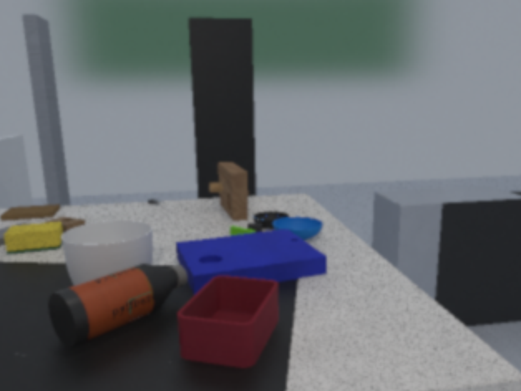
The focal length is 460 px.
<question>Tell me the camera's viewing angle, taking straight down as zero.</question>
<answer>78°.</answer>
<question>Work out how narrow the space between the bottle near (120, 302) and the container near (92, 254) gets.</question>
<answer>4 cm.</answer>
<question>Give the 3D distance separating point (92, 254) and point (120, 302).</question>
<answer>13 cm.</answer>
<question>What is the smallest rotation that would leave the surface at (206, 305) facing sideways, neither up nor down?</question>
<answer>1°.</answer>
